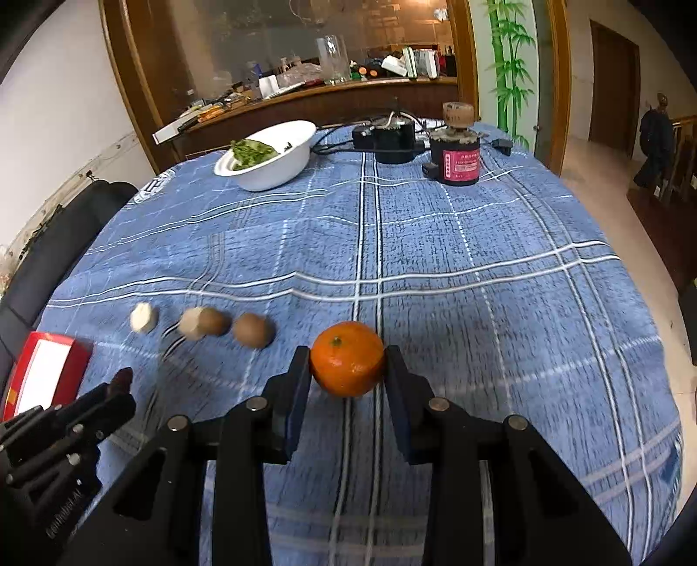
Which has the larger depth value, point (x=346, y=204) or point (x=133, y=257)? point (x=133, y=257)
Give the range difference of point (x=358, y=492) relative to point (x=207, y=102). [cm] -72.0 cm
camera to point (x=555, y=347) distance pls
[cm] 11.4 cm
